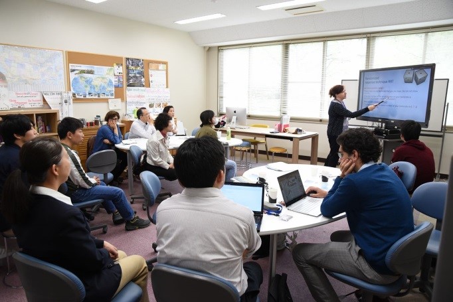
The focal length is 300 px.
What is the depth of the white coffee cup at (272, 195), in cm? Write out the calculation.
Opposite edges: (272, 187), (272, 203)
Actual size ≈ 10.9 cm
Size in pixels = 203 - 187 = 16 px
Depth = focal length × actual size / size in pixels = 300 × 10.9 / 16 = 204.4 cm
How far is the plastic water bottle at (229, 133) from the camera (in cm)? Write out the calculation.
Opposite edges: (228, 126), (228, 140)
Actual size ≈ 22.6 cm
Size in pixels = 140 - 126 = 14 px
Depth = focal length × actual size / size in pixels = 300 × 22.6 / 14 = 484.3 cm
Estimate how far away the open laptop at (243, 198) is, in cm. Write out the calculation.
Opposite edges: (223, 184), (260, 225)
Actual size ≈ 35.8 cm
Size in pixels = √((260 - 223)² + (225 - 184)²) = 55 px
Depth = focal length × actual size / size in pixels = 300 × 35.8 / 55 = 195.3 cm
